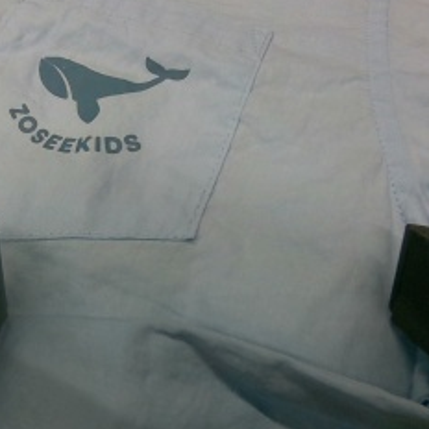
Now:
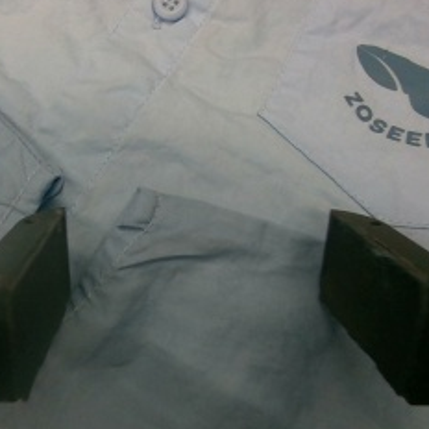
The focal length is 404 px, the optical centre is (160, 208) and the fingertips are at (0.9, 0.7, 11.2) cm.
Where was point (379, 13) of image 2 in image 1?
[62, 25]
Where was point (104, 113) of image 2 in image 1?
out of view
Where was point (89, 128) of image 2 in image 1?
out of view
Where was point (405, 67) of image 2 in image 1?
[82, 75]
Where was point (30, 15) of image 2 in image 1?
out of view
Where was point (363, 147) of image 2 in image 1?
[12, 159]
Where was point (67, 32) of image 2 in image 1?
out of view
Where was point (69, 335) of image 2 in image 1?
out of view
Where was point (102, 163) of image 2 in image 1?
out of view
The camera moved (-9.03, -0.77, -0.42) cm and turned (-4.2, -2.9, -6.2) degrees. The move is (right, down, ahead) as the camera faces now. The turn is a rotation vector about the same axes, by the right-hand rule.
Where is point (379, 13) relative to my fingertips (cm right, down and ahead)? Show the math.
Match in image 1: (62, 25)
Lens distortion: small
Corrected for the turn = (62, 25) rotated by (4.2, 2.9, 6.2) degrees = (103, -19)
Disparity in x = 103 − 379 = -276 px
Pixels from centre = 103 − 160 = -57 px
Depth = (focal length × move right − pixels from centre × move ahead) ÷ disparity = (404 × (-9.03) − (-57) × (-0.42)) ÷ (-276) = (-3648.12 − 23.94) ÷ (-276) = -3672.06 ÷ (-276) = 13.3 cm
Right of the camera = (x − centre x) × depth ÷ focal length = (379 − 160) × 13.3 ÷ 404 = 7.2 cm
Down from the camera = (y − centre y) × depth ÷ focal length = (13 − 208) × 13.3 ÷ 404 = -6.4 cm
Offset = (right, down, depth) − fingertips = (7.2, -6.4, 13.3) − (0.9, 0.7, 11.2) = (6.3, -7.1, 2.1) cm
If I closed now, would that point be between the fingertips? no
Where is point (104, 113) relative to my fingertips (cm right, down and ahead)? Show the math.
Match in image 1: out of view, so can't triangulate
Estimated depth ≈ 11.9 cm
Right of the camera = (x − centre x) × depth ÷ focal length = (104 − 160) × 11.9 ÷ 404 = -1.6 cm
Down from the camera = (y − centre y) × depth ÷ focal length = (113 − 208) × 11.9 ÷ 404 = -2.8 cm
Offset = (right, down, depth) − fingertips = (-1.6, -2.8, 11.9) − (0.9, 0.7, 11.2) = (-2.5, -3.5, 0.7) cm
If I closed now, would that point be between the fingertips? no
